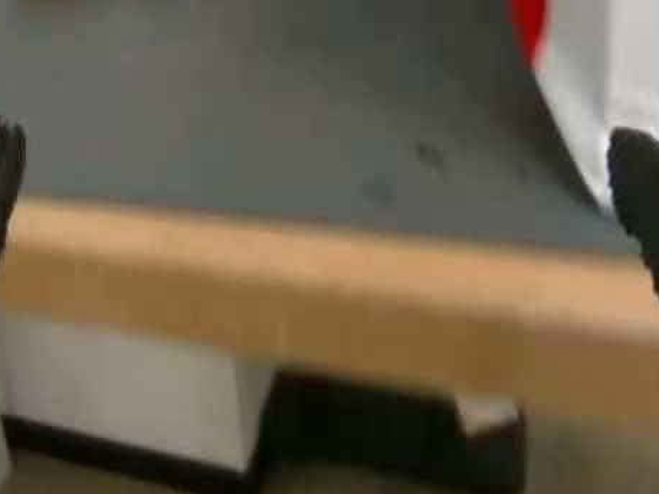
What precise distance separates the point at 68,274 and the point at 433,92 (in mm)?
158

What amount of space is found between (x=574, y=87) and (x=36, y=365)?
4.127 feet

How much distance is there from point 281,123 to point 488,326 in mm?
120

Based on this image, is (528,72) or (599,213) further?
(528,72)

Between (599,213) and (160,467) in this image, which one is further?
(160,467)

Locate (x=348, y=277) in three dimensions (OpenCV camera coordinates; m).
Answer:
(0.005, 0.006, 0.205)

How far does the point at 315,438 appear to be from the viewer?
1260 mm

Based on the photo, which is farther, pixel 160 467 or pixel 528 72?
pixel 160 467

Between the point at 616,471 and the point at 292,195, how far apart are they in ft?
3.794

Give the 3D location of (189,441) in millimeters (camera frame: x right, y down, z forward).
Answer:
(-252, 257, 1258)

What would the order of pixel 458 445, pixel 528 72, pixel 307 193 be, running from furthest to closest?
pixel 458 445
pixel 528 72
pixel 307 193

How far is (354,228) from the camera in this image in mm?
223

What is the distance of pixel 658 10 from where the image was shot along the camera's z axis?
0.196 metres

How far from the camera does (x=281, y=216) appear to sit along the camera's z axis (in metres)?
0.229

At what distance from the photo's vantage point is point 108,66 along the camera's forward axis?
34.2 centimetres

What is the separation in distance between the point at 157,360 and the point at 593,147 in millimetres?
1080

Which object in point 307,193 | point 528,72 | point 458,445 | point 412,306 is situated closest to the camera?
point 412,306

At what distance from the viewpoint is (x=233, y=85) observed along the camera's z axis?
31.8 cm

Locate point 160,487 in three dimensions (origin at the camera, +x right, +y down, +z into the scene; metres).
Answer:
(-0.299, 0.315, 1.242)

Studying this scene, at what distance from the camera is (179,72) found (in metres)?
0.331

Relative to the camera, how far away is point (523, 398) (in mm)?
196

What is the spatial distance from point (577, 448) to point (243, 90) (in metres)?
1.114

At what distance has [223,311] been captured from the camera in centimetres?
21.3
